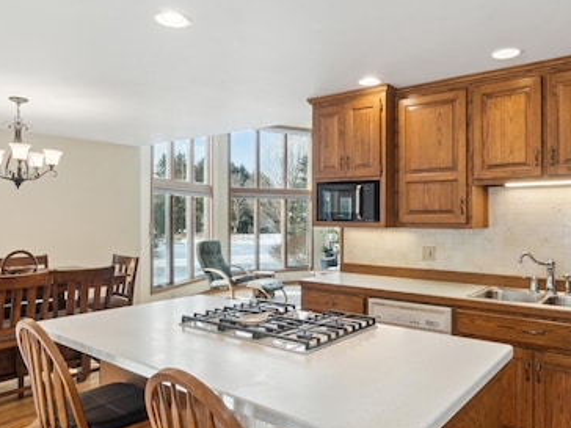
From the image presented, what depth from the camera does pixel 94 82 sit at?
3.48 meters

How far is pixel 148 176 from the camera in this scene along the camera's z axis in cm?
687

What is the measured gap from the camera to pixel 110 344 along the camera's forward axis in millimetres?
1727

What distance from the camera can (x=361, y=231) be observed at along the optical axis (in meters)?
3.80

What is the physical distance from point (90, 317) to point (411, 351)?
156 centimetres

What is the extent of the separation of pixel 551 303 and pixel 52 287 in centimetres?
349

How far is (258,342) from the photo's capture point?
168 cm

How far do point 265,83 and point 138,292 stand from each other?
4456 millimetres

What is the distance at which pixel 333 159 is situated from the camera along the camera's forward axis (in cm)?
355

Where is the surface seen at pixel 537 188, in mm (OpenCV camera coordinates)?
(1776, -176, 2917)

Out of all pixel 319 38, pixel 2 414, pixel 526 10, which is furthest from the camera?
pixel 2 414

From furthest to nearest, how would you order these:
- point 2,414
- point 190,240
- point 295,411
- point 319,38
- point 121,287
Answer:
point 190,240
point 121,287
point 2,414
point 319,38
point 295,411

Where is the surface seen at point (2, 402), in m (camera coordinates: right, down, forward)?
(-2.18, 1.46, 3.57)

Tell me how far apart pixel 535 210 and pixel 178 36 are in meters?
2.58

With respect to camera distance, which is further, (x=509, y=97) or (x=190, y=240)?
(x=190, y=240)

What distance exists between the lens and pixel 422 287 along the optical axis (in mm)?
3039

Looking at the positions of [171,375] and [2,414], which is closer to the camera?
[171,375]

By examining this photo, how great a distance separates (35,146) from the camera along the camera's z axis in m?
5.69

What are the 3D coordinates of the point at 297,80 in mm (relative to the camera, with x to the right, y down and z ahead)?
(101, -988, 3239)

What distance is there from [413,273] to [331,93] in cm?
161

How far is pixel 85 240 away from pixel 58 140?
4.46 ft

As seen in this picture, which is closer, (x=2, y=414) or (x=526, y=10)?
(x=526, y=10)

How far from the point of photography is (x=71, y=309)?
11.2 ft
